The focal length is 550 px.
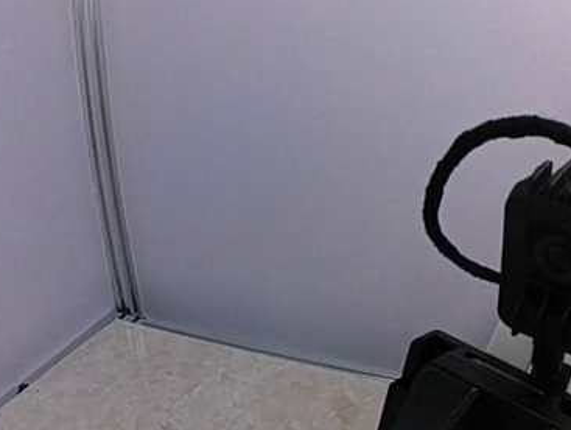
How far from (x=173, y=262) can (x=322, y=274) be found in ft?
0.826

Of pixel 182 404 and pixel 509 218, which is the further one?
pixel 182 404

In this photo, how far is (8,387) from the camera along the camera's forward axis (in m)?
0.685

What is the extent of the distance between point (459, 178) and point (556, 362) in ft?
1.610

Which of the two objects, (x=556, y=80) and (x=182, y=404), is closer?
(x=556, y=80)

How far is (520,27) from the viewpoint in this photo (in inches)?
20.96

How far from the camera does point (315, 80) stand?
656mm

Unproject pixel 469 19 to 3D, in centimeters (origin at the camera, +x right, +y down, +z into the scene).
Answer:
(19.6, -21.7, 55.5)

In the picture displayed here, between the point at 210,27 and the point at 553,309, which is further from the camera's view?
the point at 210,27

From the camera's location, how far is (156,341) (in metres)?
0.775

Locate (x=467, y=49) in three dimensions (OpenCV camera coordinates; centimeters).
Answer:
(19.7, -18.6, 56.7)

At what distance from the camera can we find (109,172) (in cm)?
83.4

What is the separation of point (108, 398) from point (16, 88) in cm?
42.8

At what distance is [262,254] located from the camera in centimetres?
77.1

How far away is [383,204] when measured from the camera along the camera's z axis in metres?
0.668

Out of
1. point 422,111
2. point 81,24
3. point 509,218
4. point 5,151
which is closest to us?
point 509,218

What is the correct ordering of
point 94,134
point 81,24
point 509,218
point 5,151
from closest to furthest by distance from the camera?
point 509,218 → point 5,151 → point 81,24 → point 94,134

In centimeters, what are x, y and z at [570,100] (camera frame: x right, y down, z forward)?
(30.4, -13.0, 53.2)

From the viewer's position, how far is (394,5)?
0.586 metres

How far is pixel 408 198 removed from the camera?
0.653 meters

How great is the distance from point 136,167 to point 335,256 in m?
0.334

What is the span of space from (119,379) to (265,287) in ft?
0.805

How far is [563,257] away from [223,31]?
630 mm
